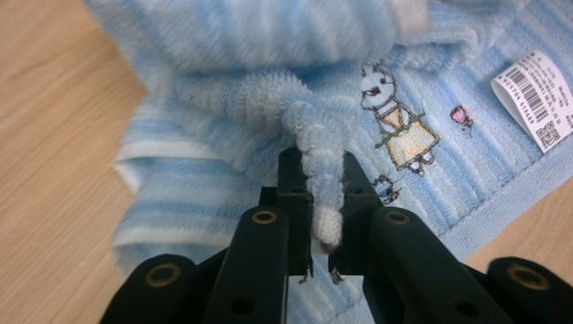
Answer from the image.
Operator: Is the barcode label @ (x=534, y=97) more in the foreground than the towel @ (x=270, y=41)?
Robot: no
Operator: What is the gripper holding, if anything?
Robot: A fold of a blue towel
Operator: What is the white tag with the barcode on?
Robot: The blue striped fabric
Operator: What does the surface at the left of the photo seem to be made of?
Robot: Light wood or wood-look material
